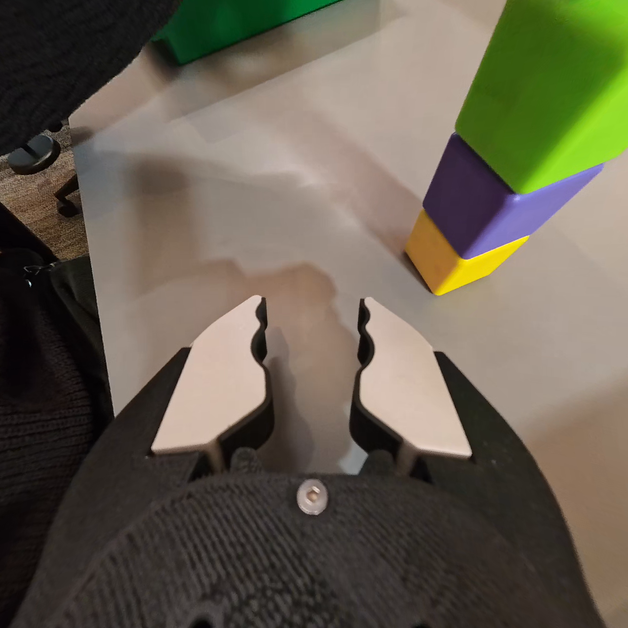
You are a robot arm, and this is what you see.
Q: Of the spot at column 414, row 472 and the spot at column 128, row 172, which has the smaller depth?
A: In the depth comparison of the spot at column 414, row 472 and the spot at column 128, row 172, the closer one is the spot at column 414, row 472.
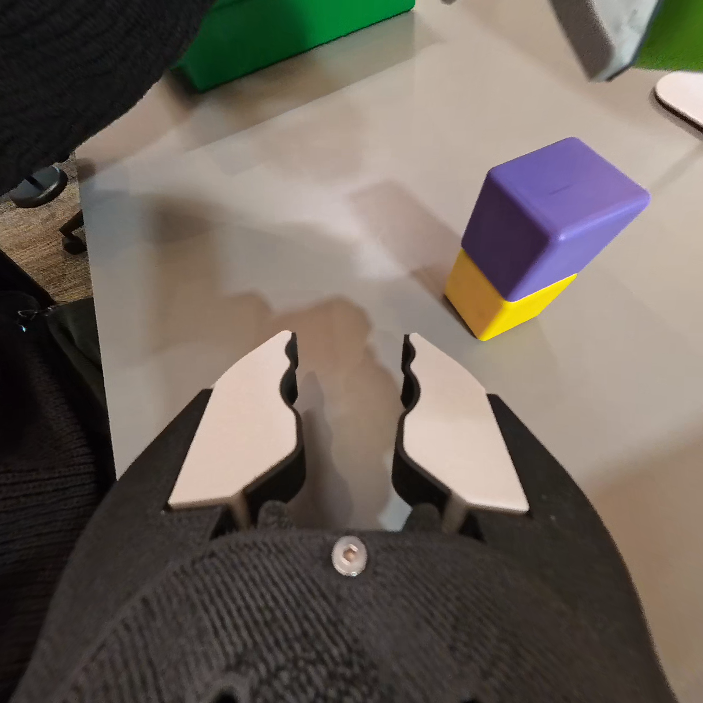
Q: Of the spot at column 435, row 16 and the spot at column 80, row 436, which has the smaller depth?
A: In the depth comparison of the spot at column 435, row 16 and the spot at column 80, row 436, the closer one is the spot at column 80, row 436.
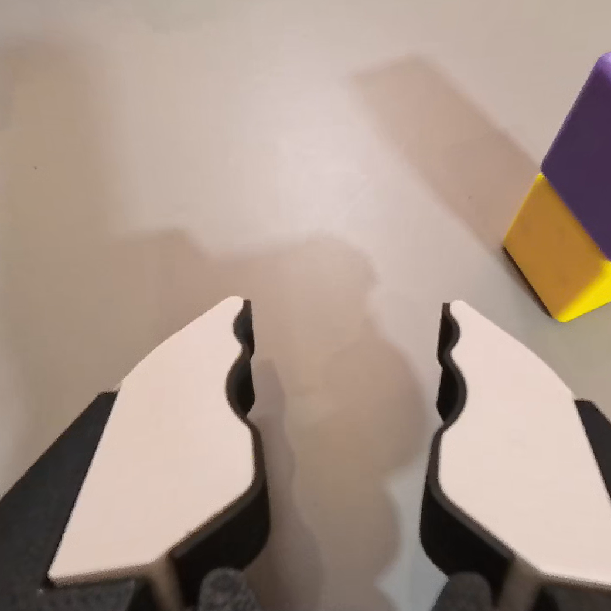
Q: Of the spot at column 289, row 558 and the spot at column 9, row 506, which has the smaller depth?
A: In the depth comparison of the spot at column 289, row 558 and the spot at column 9, row 506, the closer one is the spot at column 9, row 506.
